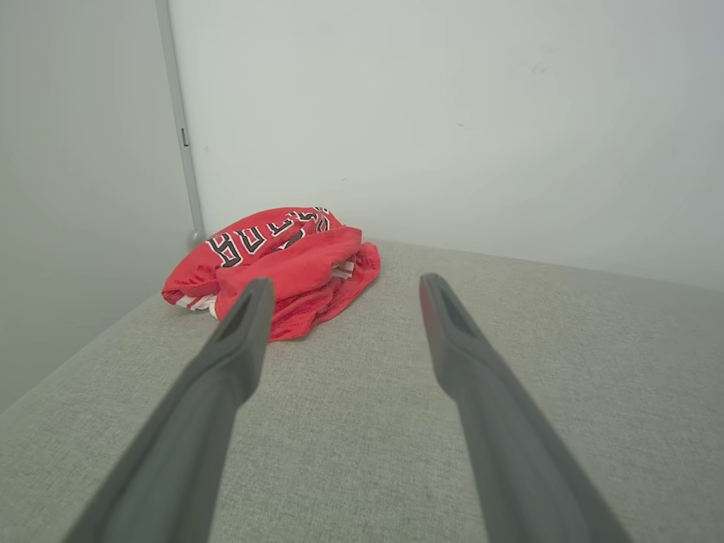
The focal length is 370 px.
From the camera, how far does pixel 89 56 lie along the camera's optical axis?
0.530 meters

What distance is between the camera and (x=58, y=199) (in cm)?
53.4

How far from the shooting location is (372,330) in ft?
1.132

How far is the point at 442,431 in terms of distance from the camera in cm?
25.4

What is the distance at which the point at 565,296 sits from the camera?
1.348 feet

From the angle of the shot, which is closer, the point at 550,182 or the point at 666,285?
the point at 666,285

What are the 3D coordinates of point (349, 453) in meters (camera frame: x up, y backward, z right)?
(-0.118, -0.241, -0.008)

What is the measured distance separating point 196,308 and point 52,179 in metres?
0.361

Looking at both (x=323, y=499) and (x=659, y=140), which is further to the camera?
(x=659, y=140)

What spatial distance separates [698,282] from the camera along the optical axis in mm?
628

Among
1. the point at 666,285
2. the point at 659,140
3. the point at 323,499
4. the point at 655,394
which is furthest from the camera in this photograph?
the point at 659,140

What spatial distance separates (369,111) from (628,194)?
46.2 cm

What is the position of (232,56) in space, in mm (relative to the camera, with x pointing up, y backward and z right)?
(397, -662, -239)

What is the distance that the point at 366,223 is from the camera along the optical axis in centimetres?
74.7

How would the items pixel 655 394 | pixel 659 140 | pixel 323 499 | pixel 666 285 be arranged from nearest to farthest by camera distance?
1. pixel 323 499
2. pixel 655 394
3. pixel 666 285
4. pixel 659 140

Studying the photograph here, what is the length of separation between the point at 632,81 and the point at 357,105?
432mm

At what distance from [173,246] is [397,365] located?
0.651 metres

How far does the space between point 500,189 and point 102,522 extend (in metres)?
0.686

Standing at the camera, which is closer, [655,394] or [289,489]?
[289,489]

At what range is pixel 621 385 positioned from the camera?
0.952ft

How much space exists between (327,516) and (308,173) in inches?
24.67

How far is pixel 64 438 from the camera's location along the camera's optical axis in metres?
0.254

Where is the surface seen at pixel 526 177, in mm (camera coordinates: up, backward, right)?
(163, -628, 284)
